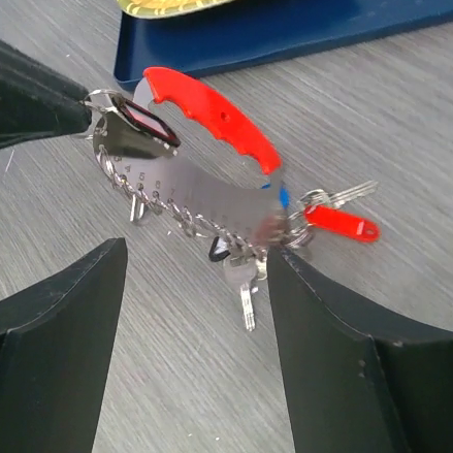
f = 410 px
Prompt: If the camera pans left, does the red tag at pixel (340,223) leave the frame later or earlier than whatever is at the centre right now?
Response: earlier

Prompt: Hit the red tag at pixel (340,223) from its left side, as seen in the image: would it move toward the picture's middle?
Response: no

